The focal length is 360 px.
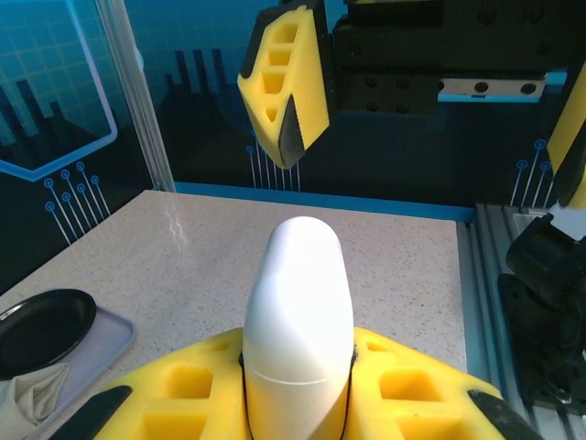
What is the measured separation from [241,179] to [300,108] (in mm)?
715

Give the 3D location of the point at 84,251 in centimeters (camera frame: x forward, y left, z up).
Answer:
(66.5, 39.2, -6.0)

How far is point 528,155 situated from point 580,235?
0.299 m

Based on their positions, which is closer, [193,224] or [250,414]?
[250,414]

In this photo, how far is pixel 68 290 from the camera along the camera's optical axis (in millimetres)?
538

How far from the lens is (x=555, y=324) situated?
1.270ft

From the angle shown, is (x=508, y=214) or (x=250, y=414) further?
(x=508, y=214)

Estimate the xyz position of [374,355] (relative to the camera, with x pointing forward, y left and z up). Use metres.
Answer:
(0.071, -0.017, -0.027)

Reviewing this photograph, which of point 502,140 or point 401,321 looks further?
point 502,140

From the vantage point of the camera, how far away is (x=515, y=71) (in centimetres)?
15.7

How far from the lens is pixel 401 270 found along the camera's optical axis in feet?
1.806

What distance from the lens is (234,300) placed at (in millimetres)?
527

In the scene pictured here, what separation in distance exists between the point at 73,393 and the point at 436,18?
50.0 centimetres

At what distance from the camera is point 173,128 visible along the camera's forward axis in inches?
32.72

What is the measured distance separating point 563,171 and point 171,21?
764 mm

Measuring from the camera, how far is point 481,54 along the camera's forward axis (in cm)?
15.4

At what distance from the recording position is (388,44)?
0.166 meters

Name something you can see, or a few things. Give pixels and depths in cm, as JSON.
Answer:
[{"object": "case", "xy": [298, 311], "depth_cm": 6.1}]
